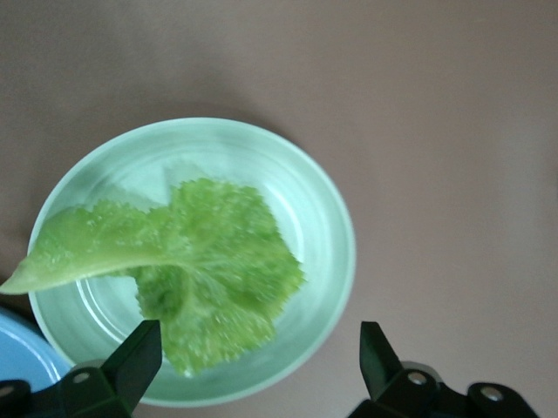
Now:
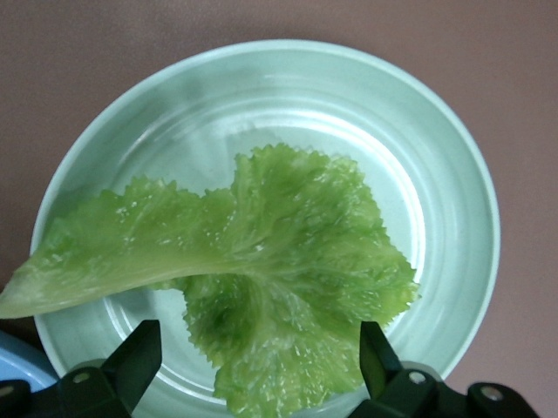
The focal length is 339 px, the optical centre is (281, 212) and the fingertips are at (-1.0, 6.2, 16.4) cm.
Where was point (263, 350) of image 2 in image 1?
[190, 316]
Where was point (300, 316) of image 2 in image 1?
[218, 294]
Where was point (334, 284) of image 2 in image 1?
[243, 272]
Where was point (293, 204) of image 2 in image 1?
[212, 217]
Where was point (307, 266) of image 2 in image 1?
[222, 260]
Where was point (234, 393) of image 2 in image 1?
[170, 347]
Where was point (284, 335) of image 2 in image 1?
[205, 307]
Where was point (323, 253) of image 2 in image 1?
[234, 251]
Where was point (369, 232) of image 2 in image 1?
[268, 236]
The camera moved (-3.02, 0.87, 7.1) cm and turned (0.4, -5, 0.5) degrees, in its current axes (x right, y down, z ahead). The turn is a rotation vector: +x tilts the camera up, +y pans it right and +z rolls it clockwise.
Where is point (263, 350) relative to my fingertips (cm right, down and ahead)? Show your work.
In image 1: (190, 316)
Lens distortion: small
With the camera's turn undone = (190, 316) rotated by (-0.4, 5, -0.5) degrees = (222, 317)
Shift in x = 222 - 263 = -41 px
Pixels from centre = 222 - 281 = -59 px
Depth = (focal length · move right - pixels from centre · move ahead) / shift = (339 · (-3.02) - (-59) · 7.1) / (-41) = (-1023.78 - (-418.9)) / (-41) = -604.88 / (-41) = 14.8 cm
Right of the camera = (x - centre x) · depth / focal length = (263 - 281) · 14.8 / 339 = -0.8 cm
Down from the camera = (y - centre y) · depth / focal length = (350 - 212) · 14.8 / 339 = 6.0 cm
Offset = (right, down, depth) - fingertips = (-0.8, 6.0, 14.8) - (-1.0, 6.2, 16.4) = (0.2, -0.2, -1.6) cm
If I closed now, would that point be between the fingertips? yes
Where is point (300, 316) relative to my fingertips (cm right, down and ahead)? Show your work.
In image 1: (218, 294)
Lens distortion: small
With the camera's turn undone = (218, 294) rotated by (-0.4, 5, -0.5) degrees = (249, 296)
Shift in x = 249 - 300 = -51 px
Pixels from centre = 249 - 281 = -32 px
Depth = (focal length · move right - pixels from centre · move ahead) / shift = (339 · (-3.02) - (-32) · 7.1) / (-51) = (-1023.78 - (-227.2)) / (-51) = -796.58 / (-51) = 15.6 cm
Right of the camera = (x - centre x) · depth / focal length = (300 - 281) · 15.6 / 339 = 0.9 cm
Down from the camera = (y - centre y) · depth / focal length = (316 - 212) · 15.6 / 339 = 4.8 cm
Offset = (right, down, depth) - fingertips = (0.9, 4.8, 15.6) - (-1.0, 6.2, 16.4) = (1.9, -1.4, -0.8) cm
If I closed now, would that point be between the fingertips? maybe
